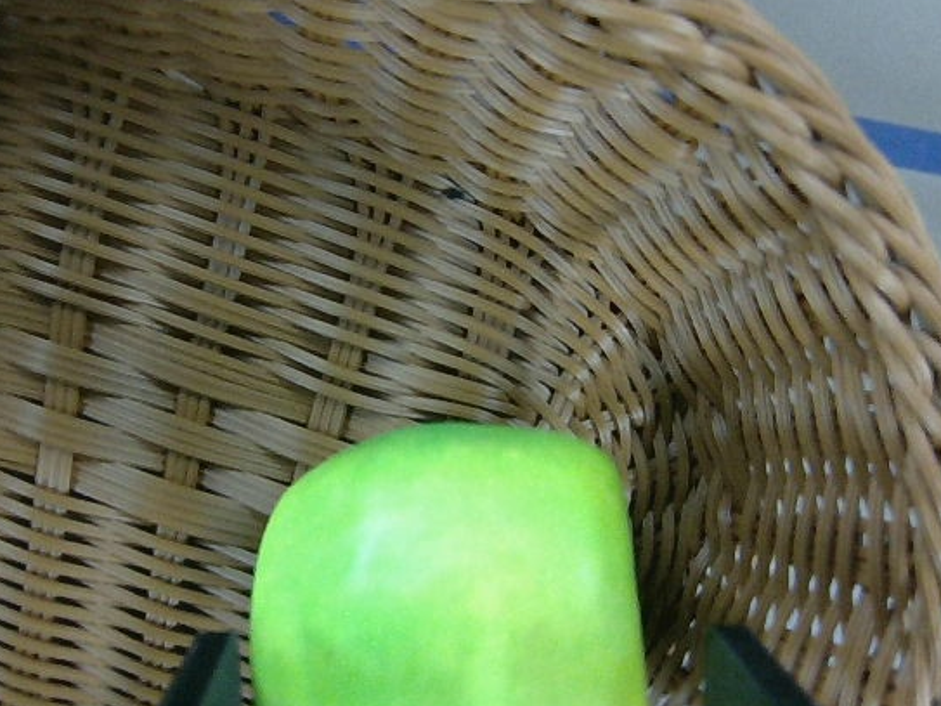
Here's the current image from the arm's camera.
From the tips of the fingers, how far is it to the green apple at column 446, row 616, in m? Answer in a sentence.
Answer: From the end effector fingertips to the green apple at column 446, row 616 it is 0.030 m.
